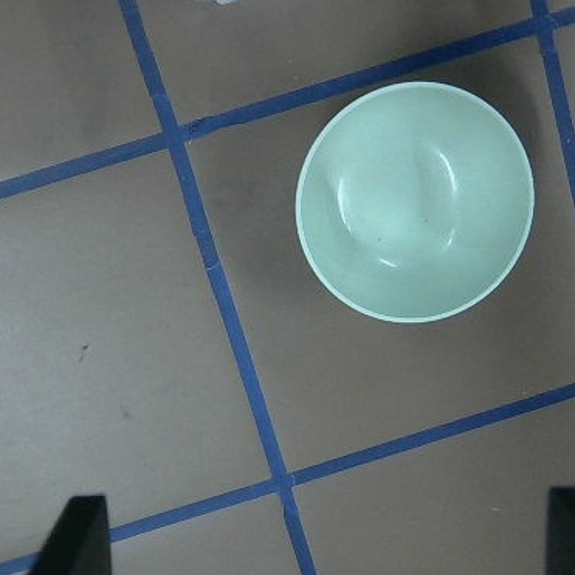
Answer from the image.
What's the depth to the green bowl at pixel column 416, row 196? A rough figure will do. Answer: The camera is 45 cm from the green bowl at pixel column 416, row 196.
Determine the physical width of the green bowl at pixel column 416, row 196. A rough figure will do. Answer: roughly 13 cm
